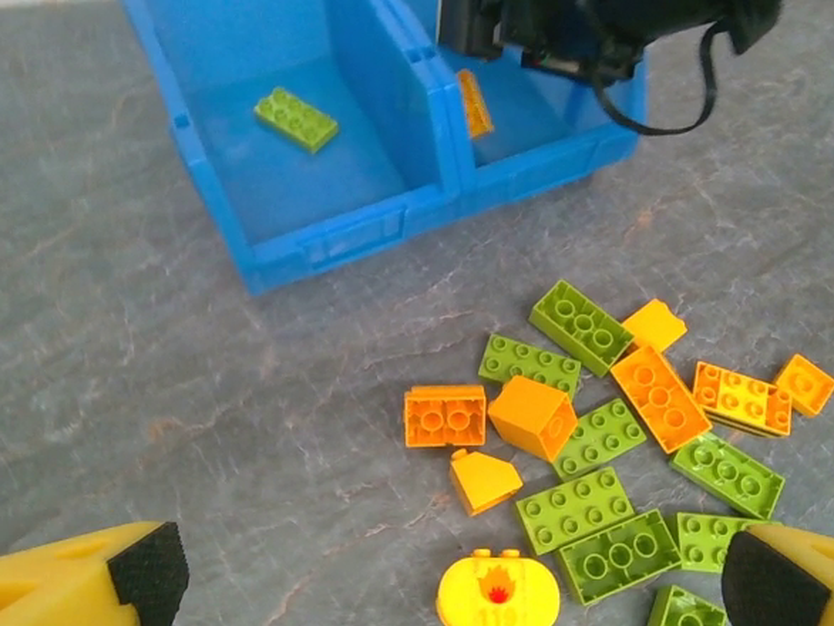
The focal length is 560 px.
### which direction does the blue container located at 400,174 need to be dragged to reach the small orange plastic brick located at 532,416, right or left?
right

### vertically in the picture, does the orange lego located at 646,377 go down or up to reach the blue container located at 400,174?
up

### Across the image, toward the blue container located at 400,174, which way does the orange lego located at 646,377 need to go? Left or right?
left

